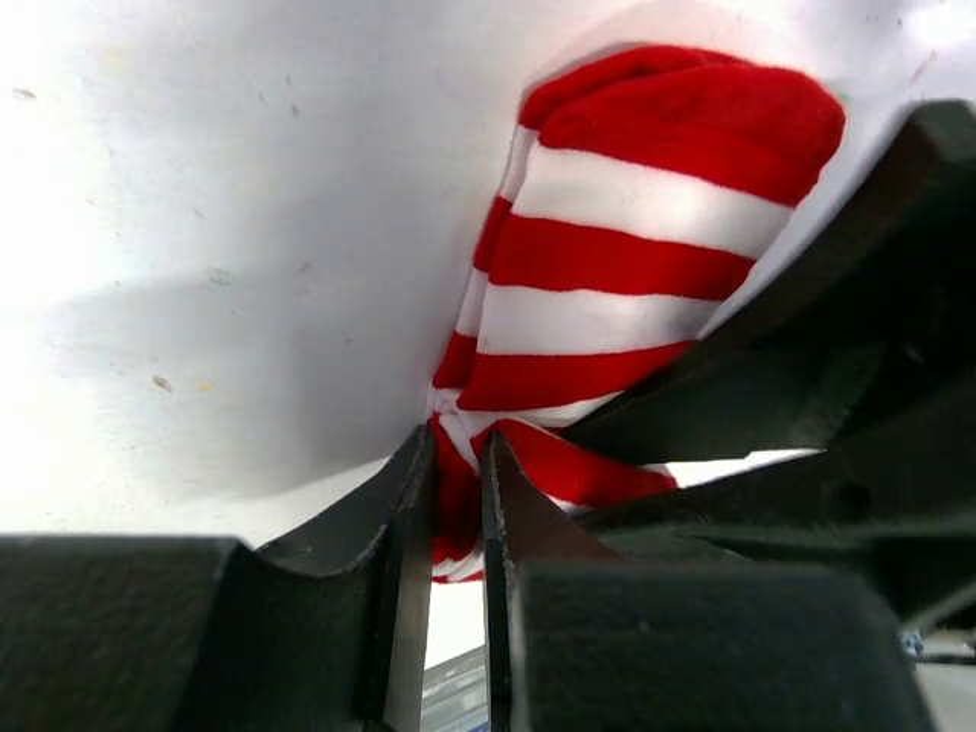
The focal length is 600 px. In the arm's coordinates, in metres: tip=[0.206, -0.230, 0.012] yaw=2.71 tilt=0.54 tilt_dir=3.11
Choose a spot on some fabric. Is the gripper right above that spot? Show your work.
Fabric: pixel (662, 160)
Going straight down, the gripper lands at: (460, 438)
Gap right in the picture ≈ 0.053 m
Gap up in the picture ≈ 0.061 m
Picture right, in the arm's axes = (cos(yaw), sin(yaw)) = (cos(2.71), sin(2.71)) = (-0.908, 0.418)
Picture up, in the arm's axes = (-sin(yaw), cos(yaw)) = (-0.418, -0.908)
Move = gap right · picture right + gap up · picture up = 0.053 · (-0.908, 0.418) + 0.061 · (-0.418, -0.908) = (-0.074, -0.033) m
Target = tip + move = (0.206, -0.230) + (-0.074, -0.033) = (0.132, -0.263) m
Distance to move = √((-0.074)² + (-0.033)²) = 0.081 m
Lined up (within 0.02 m)? 0.081 ≥ 0.02, so no
